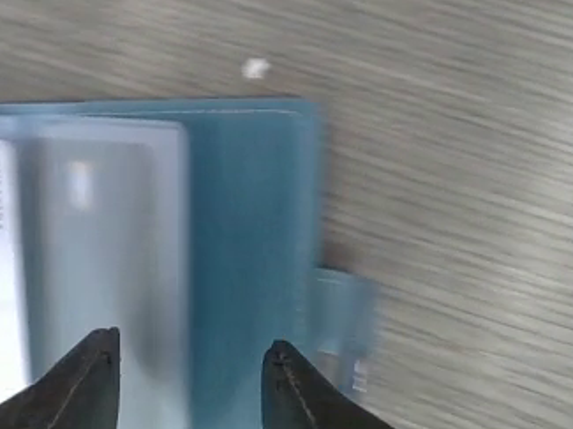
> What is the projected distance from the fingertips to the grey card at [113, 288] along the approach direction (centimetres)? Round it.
3 cm
